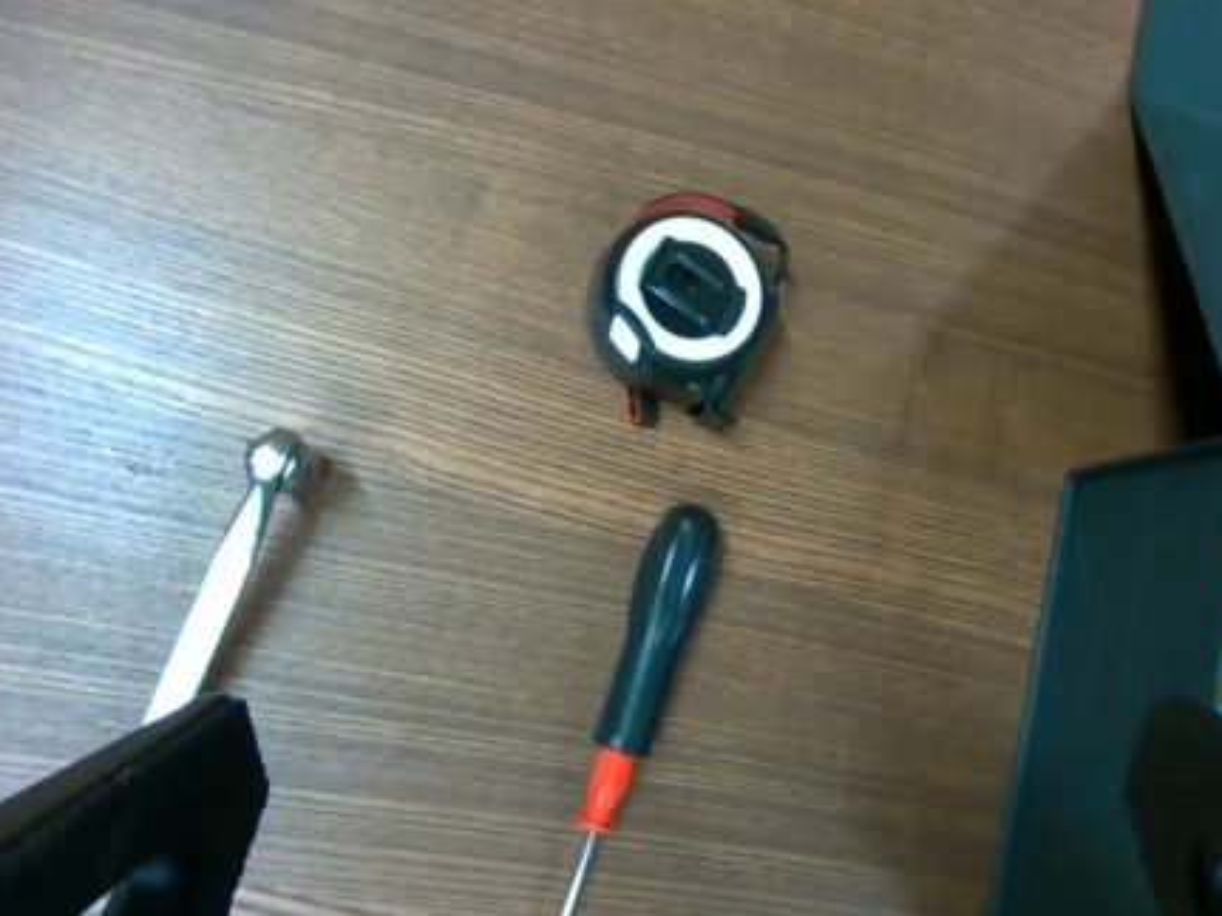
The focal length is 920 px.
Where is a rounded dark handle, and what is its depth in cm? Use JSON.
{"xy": [679, 565], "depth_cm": 27.8}
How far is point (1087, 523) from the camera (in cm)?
32.4
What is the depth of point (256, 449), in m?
0.244
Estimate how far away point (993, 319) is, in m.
0.341
